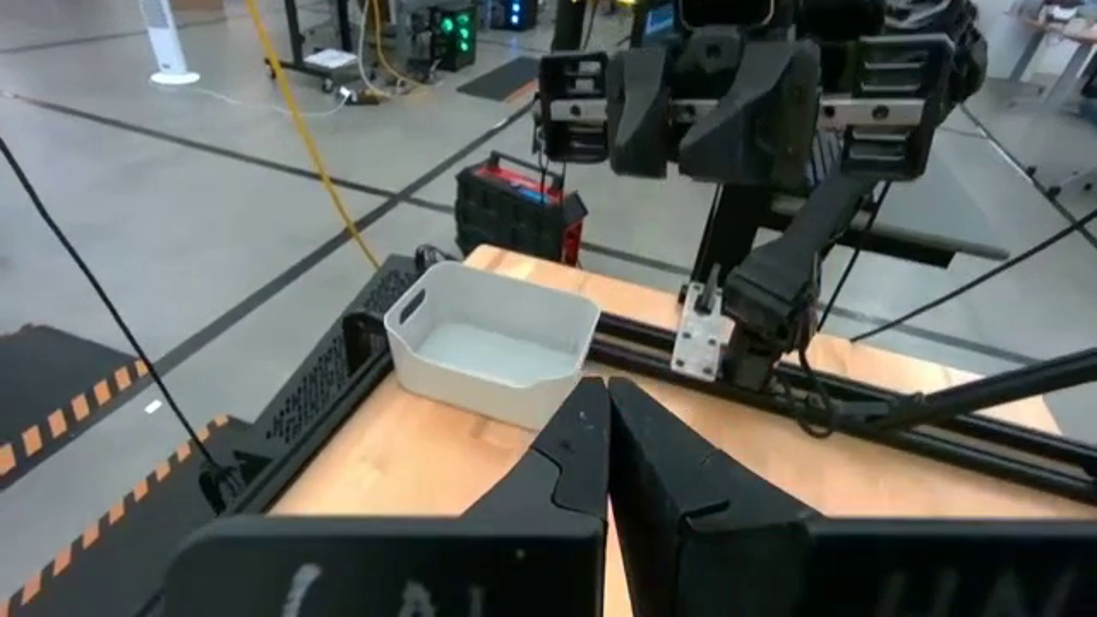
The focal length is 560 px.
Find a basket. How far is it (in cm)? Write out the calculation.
Pixel: (489, 350)
Edges: (463, 407), (504, 276)
Apparent size = sqrt((504 - 463)^2 + (407 - 276)^2) = 137 px
Actual size ≈ 15.0 cm
Depth = focal length * actual size / apparent size = 560 * 15.0 / 137 = 61.3 cm
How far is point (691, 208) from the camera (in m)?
2.94
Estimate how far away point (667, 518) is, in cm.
6.5
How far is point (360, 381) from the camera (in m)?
0.55
